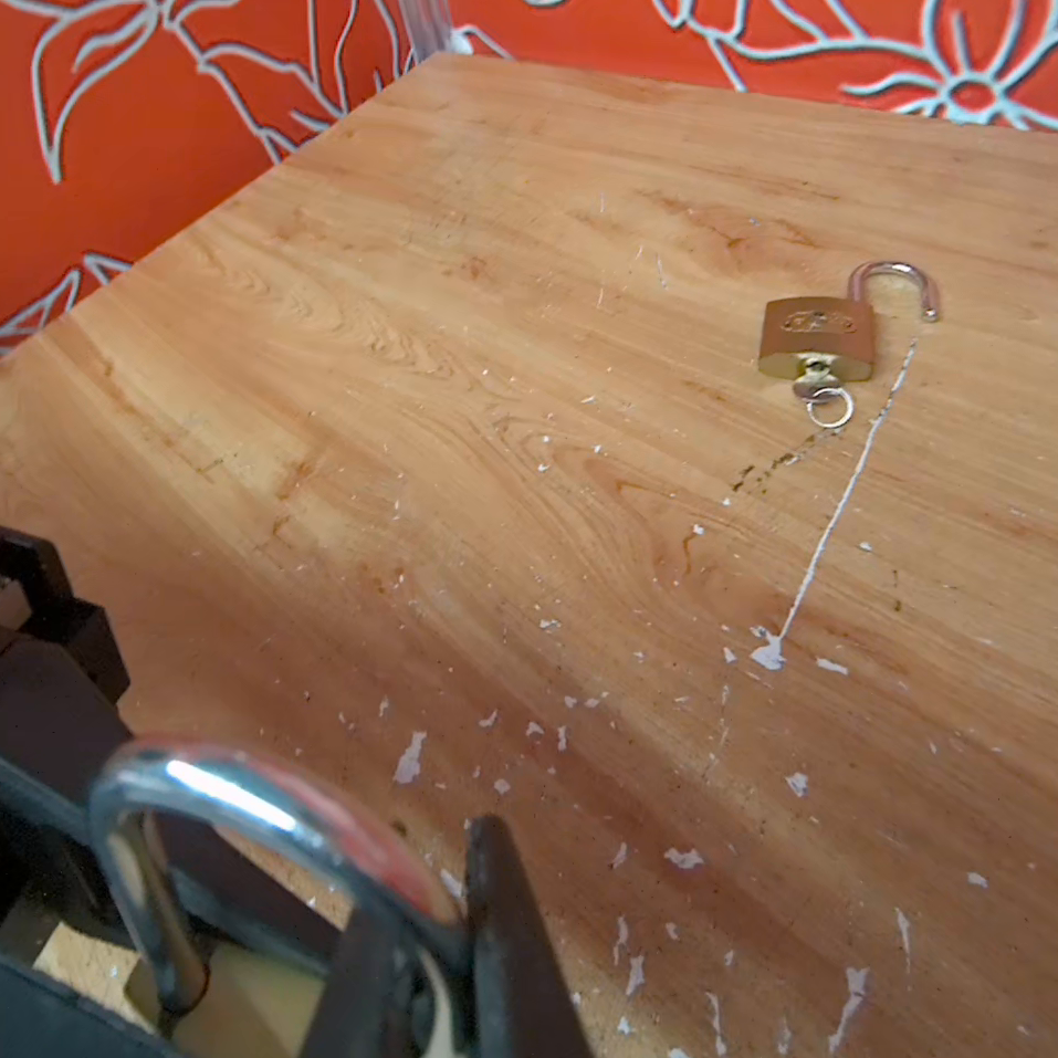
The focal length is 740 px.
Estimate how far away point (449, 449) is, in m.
0.39
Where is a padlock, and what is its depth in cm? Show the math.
Position in the image: (817, 333)
Opposite edges: (836, 297), (868, 377)
Span in pixels = √((868 − 836)² + (377 − 297)²) = 86 px
Actual span ≈ 4.2 cm
Distance = focal length × actual span ÷ span in pixels = 740 × 4.2 ÷ 86 = 36.1 cm
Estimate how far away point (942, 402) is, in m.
0.33
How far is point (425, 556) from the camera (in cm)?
35.0
